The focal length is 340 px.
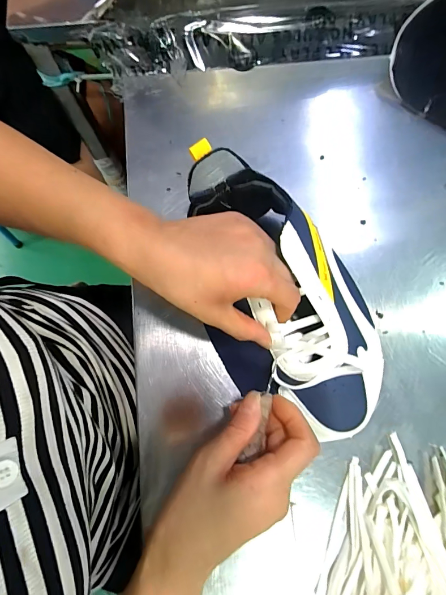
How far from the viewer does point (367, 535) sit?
280 millimetres

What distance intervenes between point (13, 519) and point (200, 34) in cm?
46.9

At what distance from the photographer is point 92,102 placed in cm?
61.3

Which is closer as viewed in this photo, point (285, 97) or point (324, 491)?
point (324, 491)

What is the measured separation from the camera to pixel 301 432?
0.733 feet

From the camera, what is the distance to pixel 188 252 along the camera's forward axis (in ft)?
0.743

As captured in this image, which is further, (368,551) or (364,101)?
(364,101)

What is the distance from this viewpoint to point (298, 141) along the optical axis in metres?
0.368

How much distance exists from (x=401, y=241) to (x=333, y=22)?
0.870ft

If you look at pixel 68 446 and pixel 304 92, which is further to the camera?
pixel 304 92

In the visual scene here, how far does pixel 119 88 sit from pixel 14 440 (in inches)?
17.55

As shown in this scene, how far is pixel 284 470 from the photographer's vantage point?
204mm

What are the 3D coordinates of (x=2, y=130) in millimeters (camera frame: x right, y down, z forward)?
(-161, -122, 247)

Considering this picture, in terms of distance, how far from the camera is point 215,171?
27.4 centimetres

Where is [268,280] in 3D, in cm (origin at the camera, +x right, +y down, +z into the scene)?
(3.1, -1.2, 22.9)

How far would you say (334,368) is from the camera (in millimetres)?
270

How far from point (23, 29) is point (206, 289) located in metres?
0.407

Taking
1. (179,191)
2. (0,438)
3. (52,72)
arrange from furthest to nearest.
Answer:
(52,72) > (179,191) > (0,438)

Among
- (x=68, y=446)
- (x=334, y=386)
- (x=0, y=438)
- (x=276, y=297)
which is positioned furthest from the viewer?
(x=334, y=386)

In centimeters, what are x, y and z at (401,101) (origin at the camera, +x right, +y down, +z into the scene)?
(20.2, -22.2, 38.4)

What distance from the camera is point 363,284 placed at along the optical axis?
332 mm

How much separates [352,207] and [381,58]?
0.193 m

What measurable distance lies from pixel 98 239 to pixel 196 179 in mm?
95
